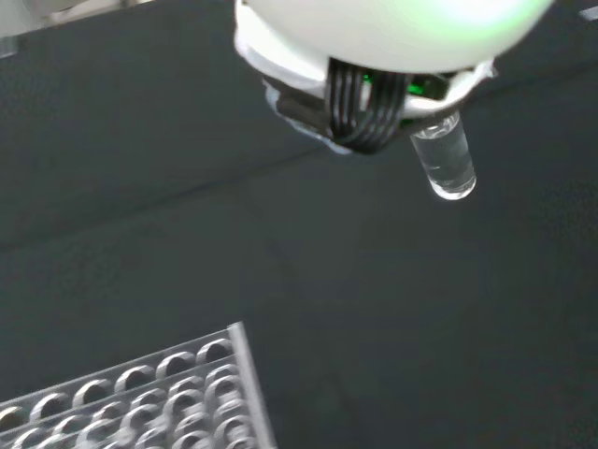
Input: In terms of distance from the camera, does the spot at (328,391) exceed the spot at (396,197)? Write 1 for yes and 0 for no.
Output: 0
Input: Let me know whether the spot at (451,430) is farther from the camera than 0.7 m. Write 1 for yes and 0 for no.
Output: 0
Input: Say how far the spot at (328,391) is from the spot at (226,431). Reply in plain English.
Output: 0.075 m or so.
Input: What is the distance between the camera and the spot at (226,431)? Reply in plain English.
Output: It's roughly 0.378 m from the lens.
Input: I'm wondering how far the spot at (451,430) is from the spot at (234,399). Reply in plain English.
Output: About 0.146 m.
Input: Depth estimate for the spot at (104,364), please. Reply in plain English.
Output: Close to 0.420 m.
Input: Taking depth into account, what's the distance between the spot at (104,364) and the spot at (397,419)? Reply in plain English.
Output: It's about 0.213 m.
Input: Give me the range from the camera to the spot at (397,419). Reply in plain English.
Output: 0.388 m or so.
